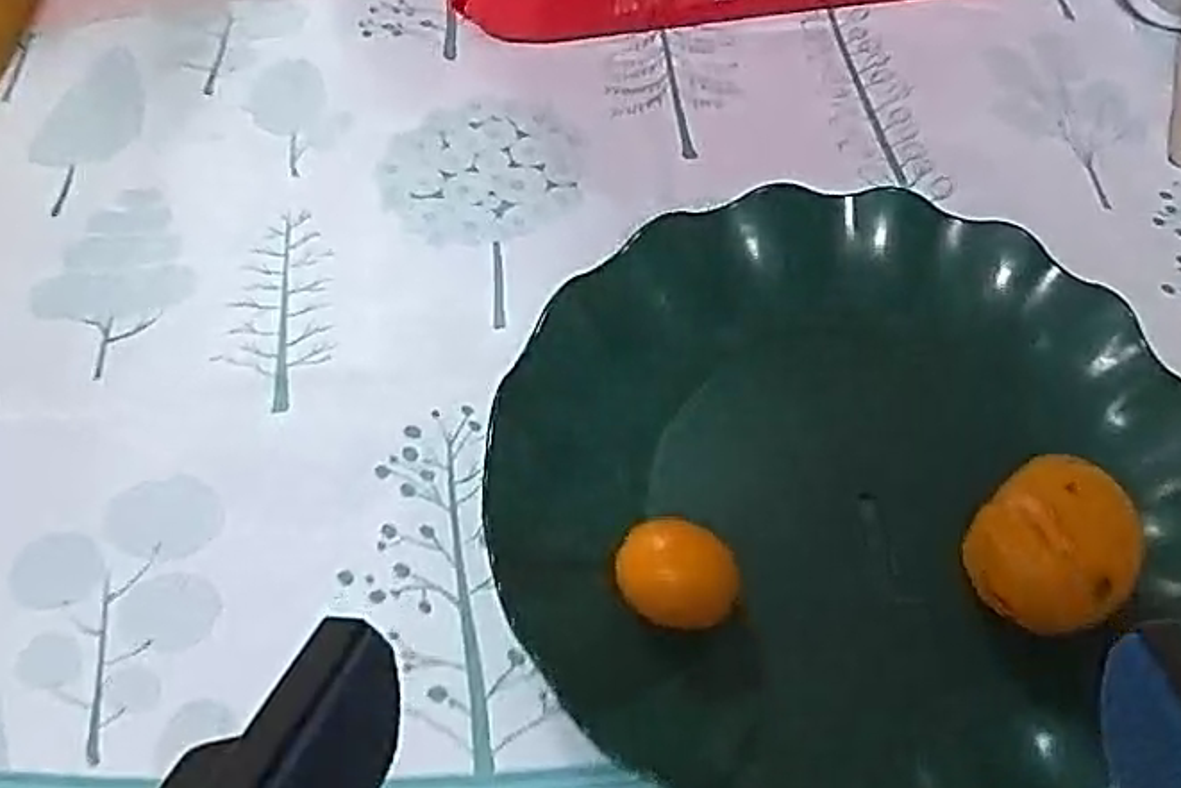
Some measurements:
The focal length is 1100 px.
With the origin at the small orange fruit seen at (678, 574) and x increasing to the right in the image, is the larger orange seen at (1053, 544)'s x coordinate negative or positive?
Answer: positive
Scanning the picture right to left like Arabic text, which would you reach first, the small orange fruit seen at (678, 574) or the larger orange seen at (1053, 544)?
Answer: the larger orange
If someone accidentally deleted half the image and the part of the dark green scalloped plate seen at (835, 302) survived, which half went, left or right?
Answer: left
